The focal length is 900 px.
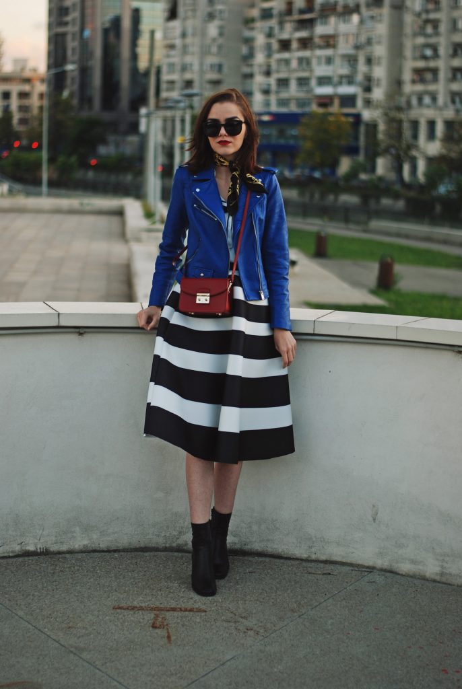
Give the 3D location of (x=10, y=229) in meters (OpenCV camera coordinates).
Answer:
(-5.13, -2.69, 21.03)

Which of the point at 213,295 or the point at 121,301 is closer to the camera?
the point at 213,295

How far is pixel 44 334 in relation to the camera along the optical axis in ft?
10.8

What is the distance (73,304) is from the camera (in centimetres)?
346

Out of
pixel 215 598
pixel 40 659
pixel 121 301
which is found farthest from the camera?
pixel 121 301

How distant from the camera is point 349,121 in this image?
69.8m

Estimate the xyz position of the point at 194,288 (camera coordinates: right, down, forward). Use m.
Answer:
(-0.12, -0.19, 3.07)

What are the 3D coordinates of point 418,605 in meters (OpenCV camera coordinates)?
(0.65, 0.91, 3.15)

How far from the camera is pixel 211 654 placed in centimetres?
275

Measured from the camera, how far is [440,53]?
7831 centimetres

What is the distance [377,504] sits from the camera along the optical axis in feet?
11.1

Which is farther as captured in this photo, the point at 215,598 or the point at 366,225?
the point at 366,225

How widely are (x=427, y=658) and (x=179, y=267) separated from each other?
1573 millimetres

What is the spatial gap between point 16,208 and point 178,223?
24.2m

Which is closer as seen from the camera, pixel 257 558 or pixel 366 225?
pixel 257 558

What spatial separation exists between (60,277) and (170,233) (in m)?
10.2

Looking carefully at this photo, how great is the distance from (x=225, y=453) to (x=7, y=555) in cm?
98

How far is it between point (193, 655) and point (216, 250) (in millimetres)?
1312

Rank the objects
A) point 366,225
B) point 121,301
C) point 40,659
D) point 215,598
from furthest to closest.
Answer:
point 366,225
point 121,301
point 215,598
point 40,659

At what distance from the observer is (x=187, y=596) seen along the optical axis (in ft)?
10.3

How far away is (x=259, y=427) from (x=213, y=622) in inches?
27.0

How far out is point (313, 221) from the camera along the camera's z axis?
38.8 metres

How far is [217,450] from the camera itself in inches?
123
